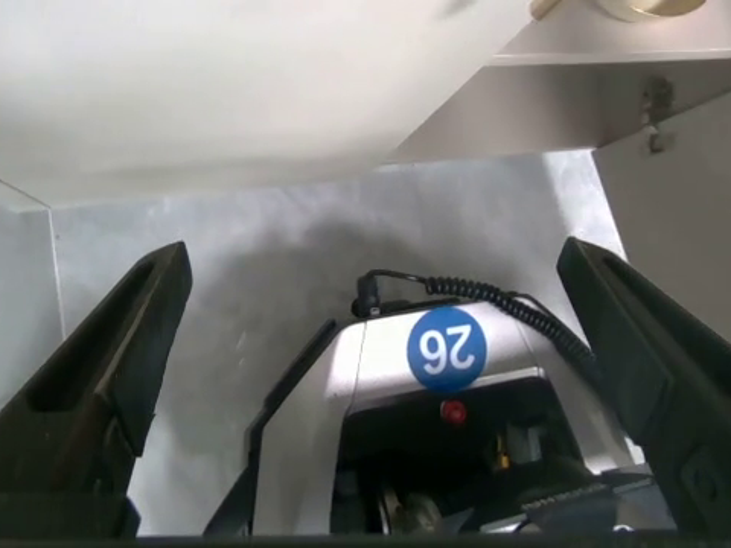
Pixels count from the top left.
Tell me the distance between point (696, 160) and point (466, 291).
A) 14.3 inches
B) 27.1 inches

A

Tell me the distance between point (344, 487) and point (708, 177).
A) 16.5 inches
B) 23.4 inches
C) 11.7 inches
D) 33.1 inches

B

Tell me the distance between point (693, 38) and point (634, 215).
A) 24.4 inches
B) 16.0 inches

B

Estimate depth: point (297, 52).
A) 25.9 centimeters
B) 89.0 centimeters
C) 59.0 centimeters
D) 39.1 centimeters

A

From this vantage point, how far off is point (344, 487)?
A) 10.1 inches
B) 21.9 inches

B

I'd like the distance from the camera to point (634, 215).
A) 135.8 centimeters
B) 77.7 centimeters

B

